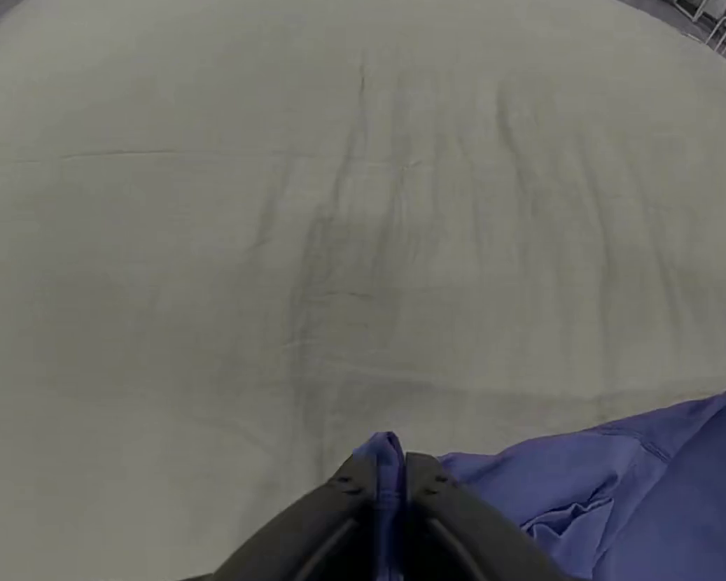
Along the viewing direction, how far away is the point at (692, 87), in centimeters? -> 48.1
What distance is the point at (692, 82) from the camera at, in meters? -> 0.497
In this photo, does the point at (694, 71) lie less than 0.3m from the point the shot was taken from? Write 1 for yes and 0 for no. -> 0
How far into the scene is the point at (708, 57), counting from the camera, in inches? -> 25.3
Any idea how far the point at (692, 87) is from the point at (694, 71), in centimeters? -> 15.1
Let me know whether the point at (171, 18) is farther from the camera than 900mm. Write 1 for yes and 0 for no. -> 0
